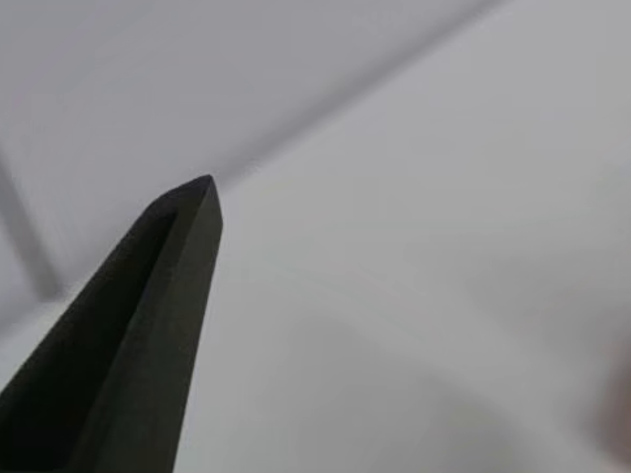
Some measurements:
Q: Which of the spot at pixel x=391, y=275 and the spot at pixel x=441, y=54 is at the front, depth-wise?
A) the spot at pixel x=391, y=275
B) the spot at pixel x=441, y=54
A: A
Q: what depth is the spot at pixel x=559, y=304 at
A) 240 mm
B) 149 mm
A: A
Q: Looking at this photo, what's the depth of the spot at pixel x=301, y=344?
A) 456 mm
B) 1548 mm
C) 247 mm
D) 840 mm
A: C
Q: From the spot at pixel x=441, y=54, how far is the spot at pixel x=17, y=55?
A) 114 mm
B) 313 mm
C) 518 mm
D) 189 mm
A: D
